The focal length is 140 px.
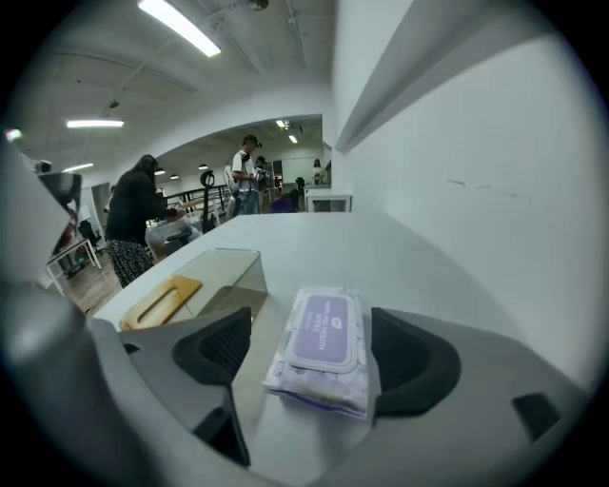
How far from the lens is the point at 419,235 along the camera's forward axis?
0.513m

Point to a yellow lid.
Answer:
(160, 299)

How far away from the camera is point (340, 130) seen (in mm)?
1443

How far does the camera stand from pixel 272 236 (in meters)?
0.591

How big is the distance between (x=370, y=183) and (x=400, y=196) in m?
0.495

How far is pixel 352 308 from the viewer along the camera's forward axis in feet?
0.559

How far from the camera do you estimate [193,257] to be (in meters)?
0.441

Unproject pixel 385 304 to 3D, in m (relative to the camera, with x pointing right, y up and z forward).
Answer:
(0.155, -0.125, 0.241)

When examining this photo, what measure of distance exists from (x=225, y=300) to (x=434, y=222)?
652 millimetres

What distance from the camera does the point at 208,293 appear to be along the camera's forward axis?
25.4cm

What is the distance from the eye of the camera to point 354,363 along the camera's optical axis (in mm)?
107

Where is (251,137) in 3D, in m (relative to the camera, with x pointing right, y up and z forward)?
(-0.774, 1.486, 1.741)

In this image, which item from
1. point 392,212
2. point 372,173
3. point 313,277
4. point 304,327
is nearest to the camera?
point 304,327

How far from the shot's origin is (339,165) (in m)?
2.295

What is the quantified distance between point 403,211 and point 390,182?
22.6cm

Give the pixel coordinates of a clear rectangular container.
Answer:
[224,276]

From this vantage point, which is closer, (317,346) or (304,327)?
(317,346)

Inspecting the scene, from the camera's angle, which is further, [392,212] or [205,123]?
[205,123]

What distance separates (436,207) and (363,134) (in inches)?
43.70
